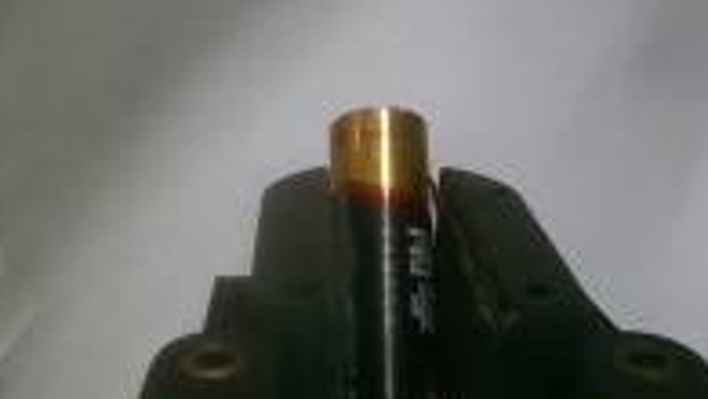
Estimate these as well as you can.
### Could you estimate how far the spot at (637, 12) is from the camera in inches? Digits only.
11.2

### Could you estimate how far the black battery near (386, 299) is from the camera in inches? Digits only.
3.4

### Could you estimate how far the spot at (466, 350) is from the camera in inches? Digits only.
2.9

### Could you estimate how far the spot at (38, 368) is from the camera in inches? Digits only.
7.2

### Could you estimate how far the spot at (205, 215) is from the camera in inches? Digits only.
8.3

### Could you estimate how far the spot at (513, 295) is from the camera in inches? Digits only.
2.7

